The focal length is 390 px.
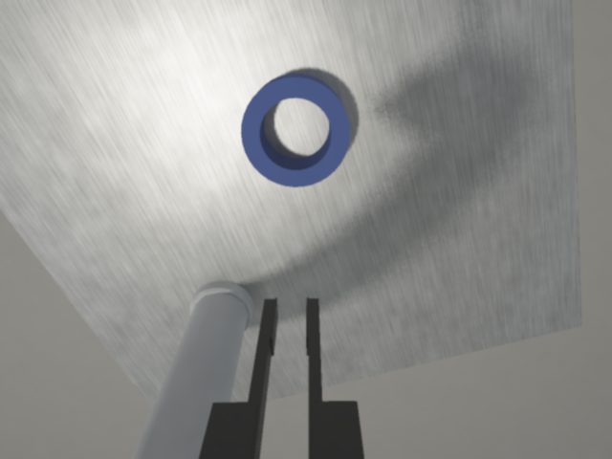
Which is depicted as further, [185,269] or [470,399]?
[470,399]

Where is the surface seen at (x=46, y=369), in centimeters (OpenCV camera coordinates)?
(-120.9, 65.2, 180.0)

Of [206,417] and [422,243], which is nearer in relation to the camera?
[206,417]

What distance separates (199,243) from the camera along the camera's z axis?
522 millimetres

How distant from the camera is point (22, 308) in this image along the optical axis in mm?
1641

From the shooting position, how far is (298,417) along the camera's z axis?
1939 mm

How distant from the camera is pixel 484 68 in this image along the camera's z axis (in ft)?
1.39

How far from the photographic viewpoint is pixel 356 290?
0.56 metres

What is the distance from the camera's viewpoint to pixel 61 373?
181.0 cm

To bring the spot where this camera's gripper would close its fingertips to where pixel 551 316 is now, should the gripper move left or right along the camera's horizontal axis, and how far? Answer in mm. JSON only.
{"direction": "right", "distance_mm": 371}

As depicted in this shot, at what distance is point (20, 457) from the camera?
2092mm

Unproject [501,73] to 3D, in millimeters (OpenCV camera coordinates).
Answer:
(215, -172, 425)

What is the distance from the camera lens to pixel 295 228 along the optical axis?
511mm

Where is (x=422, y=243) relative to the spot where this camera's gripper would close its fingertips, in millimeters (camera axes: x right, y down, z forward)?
(163, -16, 347)

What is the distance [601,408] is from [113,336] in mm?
2298

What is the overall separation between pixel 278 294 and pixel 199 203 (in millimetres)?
172

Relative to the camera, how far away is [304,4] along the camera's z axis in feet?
1.30

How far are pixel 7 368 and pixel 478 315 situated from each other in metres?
2.12

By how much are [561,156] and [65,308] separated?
1.82 m

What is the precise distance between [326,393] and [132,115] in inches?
67.57

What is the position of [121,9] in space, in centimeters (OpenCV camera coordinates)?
(-19.0, -22.7, 39.9)

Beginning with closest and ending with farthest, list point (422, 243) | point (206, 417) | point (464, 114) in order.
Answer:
1. point (206, 417)
2. point (464, 114)
3. point (422, 243)

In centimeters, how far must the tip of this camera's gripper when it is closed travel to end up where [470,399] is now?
204.3

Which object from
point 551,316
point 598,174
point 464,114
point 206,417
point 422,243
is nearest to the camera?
point 206,417

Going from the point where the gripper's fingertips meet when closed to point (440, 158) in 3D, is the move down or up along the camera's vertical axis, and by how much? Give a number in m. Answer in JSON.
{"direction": "up", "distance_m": 0.121}

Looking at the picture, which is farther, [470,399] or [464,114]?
[470,399]

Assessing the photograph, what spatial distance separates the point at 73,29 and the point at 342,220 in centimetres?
36.8
